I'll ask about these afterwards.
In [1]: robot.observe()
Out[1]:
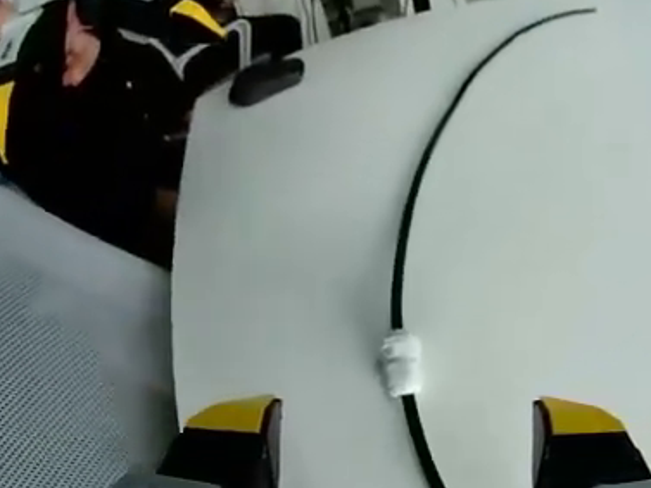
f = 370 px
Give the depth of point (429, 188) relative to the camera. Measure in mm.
Roughly 245 millimeters.
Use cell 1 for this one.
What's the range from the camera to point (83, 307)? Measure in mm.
Roughly 250 millimeters.
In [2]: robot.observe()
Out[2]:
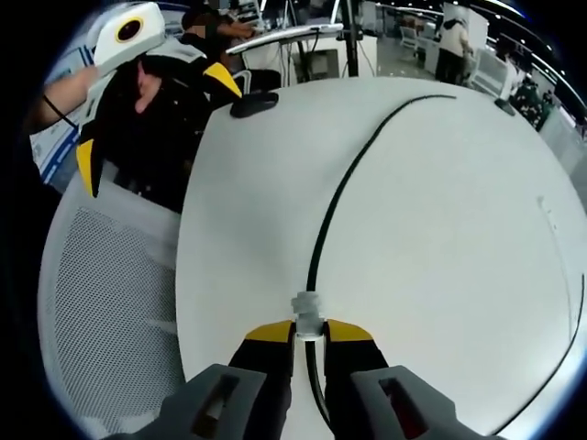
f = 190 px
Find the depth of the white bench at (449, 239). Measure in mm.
153 millimeters, roughly.
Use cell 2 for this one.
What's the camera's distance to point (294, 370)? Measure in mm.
About 125 millimeters.
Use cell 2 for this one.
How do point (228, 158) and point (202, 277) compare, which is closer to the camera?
Point (202, 277).
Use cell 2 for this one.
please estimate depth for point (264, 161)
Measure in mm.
Roughly 240 millimeters from the viewpoint.
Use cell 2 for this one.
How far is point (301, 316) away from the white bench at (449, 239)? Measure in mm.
Close to 160 millimeters.
